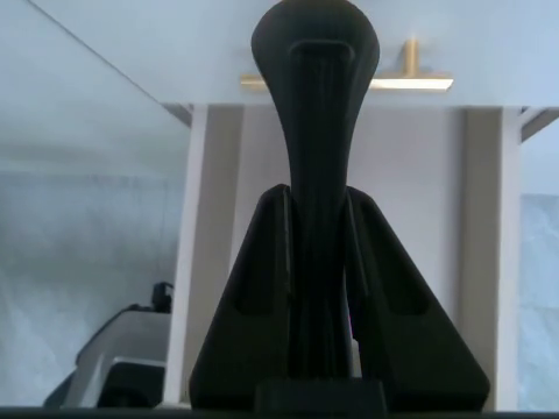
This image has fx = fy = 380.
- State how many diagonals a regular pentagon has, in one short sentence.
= A regular pentagon has five diagonals.
- How far would I have to move to get from the drawer at (196, 233) to point (190, 248) in a straight line, in metres? Just the number.
= 0.020
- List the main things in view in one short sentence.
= In view are a dark gripper, an open pale drawer with a gold-coloured handle, a white cabinet front, and a grey and black object on a light grey floor.
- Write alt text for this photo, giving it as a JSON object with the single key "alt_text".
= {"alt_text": "View past a dark gripper into an open, pale drawer with a gold-coloured bar handle, with a grey and black object on the floor to the left."}
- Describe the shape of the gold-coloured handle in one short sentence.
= It is a long, thin, straight bar.
